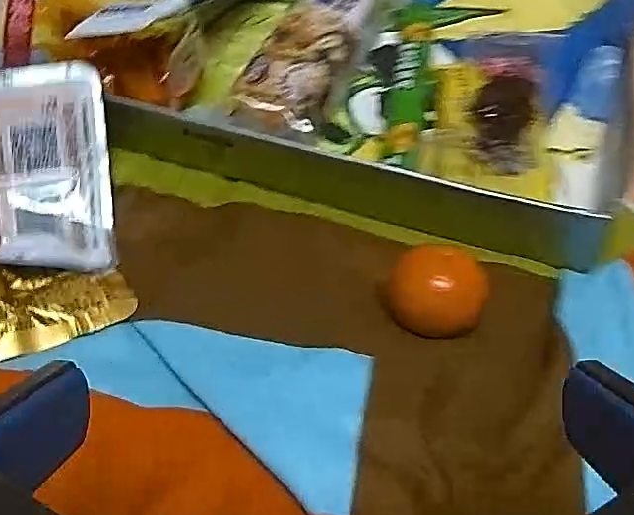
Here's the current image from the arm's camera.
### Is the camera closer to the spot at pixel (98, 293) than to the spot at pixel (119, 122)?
yes

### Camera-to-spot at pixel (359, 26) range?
The depth is 33.6 centimeters.

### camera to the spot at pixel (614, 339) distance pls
Somewhere near 23.8 centimeters.

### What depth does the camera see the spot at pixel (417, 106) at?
Somewhere near 31.7 centimeters.

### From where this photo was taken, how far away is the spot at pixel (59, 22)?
30.1 centimeters or so.

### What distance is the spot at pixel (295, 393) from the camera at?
About 21.2 centimeters.

